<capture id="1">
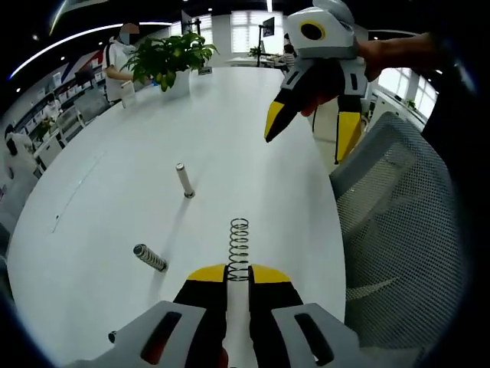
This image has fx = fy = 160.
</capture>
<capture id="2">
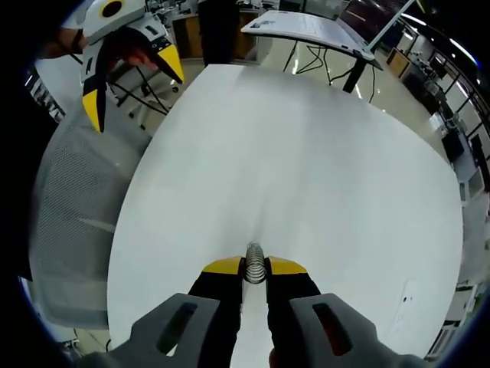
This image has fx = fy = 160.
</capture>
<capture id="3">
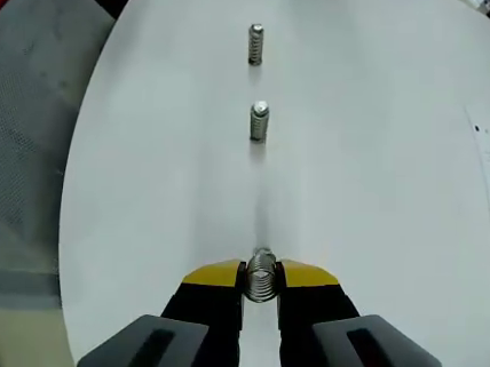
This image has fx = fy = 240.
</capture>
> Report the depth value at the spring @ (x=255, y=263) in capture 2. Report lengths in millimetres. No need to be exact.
107
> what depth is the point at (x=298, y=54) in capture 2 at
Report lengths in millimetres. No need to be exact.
1715
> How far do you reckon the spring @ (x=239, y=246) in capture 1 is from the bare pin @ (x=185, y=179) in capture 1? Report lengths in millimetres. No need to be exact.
112
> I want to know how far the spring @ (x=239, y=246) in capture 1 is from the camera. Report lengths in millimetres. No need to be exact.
185
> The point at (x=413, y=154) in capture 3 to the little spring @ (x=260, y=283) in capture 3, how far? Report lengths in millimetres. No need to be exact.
240
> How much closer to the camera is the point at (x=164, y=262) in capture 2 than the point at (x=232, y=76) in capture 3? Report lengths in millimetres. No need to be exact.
68
